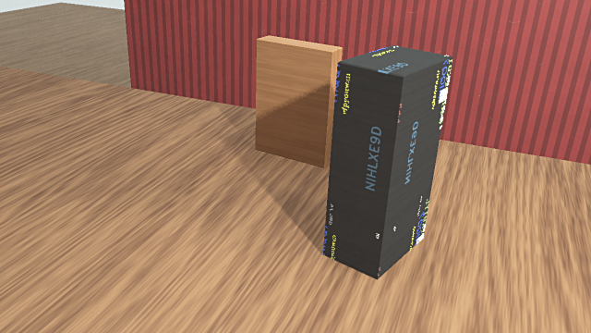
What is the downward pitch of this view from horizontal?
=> 25°
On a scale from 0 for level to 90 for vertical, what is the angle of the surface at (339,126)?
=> 90°
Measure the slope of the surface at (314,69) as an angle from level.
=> 90°
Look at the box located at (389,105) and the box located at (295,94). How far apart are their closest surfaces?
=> 0.102 meters
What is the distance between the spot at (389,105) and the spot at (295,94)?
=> 0.208 meters
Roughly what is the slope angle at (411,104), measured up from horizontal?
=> 90°
